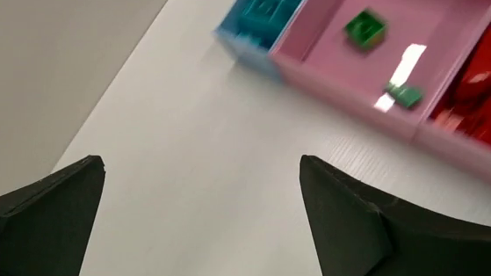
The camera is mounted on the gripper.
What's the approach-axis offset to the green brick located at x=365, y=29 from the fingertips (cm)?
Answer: about 23.3 cm
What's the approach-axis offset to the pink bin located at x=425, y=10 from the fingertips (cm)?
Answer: about 24.5 cm
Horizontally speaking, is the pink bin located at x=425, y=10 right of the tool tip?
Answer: yep
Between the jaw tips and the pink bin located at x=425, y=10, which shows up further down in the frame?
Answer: the jaw tips
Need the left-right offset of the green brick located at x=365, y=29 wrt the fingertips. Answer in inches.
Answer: 6.8 in right
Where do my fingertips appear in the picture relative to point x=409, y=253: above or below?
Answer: above
